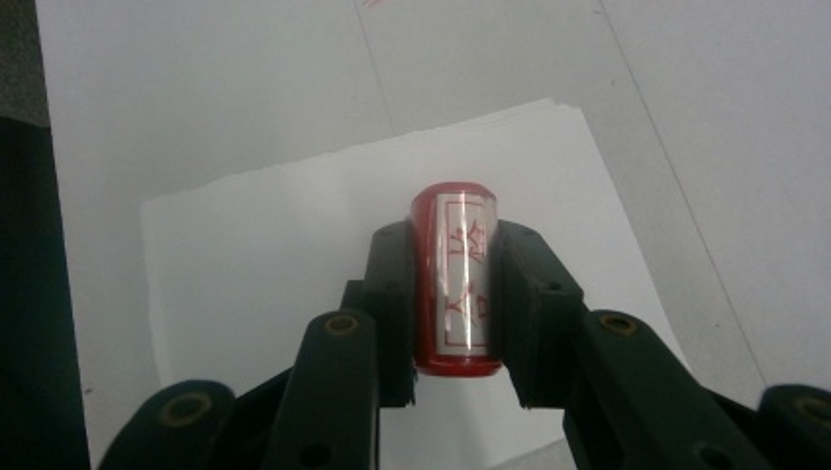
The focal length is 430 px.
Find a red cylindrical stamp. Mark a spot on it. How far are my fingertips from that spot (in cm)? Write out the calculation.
Where the fingertips would meet: pixel (448, 267), depth ≈ 11.2 cm
Red cylindrical stamp: pixel (453, 206), depth ≈ 9.6 cm
Forward = object depth - fingertip depth = 9.6 - 11.2 = -1.6 cm
Right of the fingertips ≈ 0.0 cm
Down from the fingertips ≈ -1.5 cm
Total distance = √(forward² + right² + down²) = √((-1.6)² + 0.0² + (-1.5)²) = 2.2 cm
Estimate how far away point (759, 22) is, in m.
0.165
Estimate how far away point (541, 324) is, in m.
0.074
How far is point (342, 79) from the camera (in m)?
0.147
